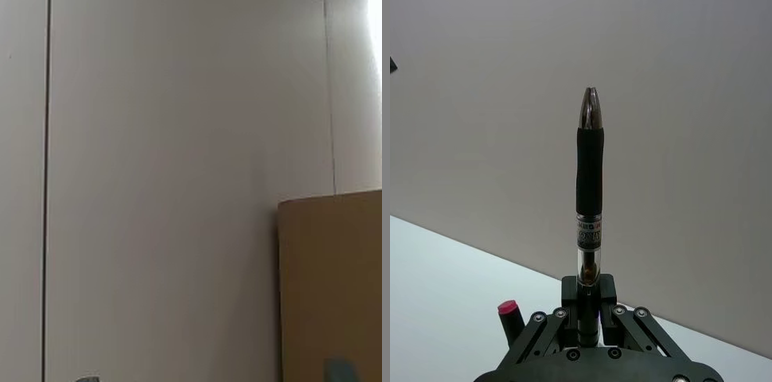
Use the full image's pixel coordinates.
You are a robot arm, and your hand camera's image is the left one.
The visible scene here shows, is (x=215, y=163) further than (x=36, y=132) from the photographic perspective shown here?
Yes

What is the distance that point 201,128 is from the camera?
84.5 cm

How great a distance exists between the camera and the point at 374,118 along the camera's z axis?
1.778 meters

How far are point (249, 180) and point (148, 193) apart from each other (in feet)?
1.003

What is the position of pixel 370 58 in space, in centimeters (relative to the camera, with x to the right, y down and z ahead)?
(58.4, -43.0, 179.3)

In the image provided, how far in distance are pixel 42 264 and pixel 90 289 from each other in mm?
76

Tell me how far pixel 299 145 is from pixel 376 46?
89.2 cm

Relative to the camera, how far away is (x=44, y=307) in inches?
21.52

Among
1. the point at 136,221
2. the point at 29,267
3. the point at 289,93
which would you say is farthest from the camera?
the point at 289,93

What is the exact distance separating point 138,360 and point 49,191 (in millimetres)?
242

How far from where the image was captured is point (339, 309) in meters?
0.938

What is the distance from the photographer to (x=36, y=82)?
0.566 meters

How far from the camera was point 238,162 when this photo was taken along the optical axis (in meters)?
0.941

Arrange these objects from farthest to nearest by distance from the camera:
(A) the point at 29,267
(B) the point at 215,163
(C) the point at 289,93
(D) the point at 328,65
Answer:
(D) the point at 328,65, (C) the point at 289,93, (B) the point at 215,163, (A) the point at 29,267

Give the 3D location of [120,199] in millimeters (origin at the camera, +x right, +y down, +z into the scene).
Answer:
(-86, 10, 664)

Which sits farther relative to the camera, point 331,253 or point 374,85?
point 374,85

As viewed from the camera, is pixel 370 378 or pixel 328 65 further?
pixel 328 65

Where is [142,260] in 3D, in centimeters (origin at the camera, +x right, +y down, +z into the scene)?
(-6.1, 8.8, 68.8)

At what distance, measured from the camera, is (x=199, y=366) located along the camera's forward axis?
2.553ft

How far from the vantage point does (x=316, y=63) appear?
1333 millimetres

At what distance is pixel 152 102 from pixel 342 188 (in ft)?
2.673

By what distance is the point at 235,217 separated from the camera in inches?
35.93

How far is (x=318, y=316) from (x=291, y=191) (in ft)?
0.907
